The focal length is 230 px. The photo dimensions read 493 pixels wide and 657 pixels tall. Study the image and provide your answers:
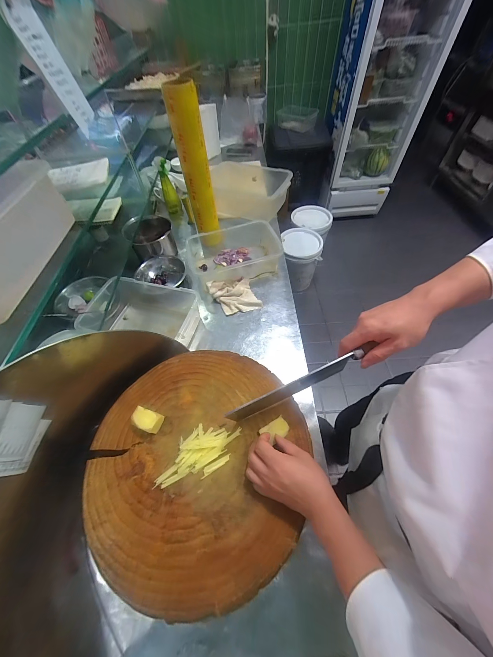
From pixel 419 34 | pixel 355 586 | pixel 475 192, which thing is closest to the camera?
pixel 355 586

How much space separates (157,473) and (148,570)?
12.4 cm

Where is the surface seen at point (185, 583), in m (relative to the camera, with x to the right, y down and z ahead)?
(-0.089, 0.369, 0.332)

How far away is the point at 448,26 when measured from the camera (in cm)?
123.8

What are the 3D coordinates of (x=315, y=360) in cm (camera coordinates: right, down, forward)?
(42.3, 19.9, 141.8)

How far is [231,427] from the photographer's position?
1.460 feet

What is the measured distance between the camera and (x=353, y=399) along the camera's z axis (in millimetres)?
1282

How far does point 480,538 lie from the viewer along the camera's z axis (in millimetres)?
176

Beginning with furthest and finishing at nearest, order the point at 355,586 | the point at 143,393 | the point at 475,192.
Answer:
the point at 475,192 > the point at 143,393 > the point at 355,586

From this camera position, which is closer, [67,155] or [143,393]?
[143,393]

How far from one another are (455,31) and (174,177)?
188.2 cm

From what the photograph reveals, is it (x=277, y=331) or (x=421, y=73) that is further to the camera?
(x=421, y=73)

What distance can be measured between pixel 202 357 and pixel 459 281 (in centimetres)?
46.8

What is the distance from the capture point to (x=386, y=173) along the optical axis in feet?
5.985

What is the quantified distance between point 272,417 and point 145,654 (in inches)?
16.49

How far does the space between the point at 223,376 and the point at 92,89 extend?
3.308ft

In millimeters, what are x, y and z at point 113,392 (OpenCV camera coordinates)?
(-323, 155, 547)

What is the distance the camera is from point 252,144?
1.451 m

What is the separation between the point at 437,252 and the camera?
2.026 meters

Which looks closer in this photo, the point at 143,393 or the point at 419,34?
the point at 143,393

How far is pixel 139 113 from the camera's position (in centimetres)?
113.2

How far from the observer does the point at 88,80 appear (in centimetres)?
70.7

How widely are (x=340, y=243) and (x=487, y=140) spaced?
3.705 feet
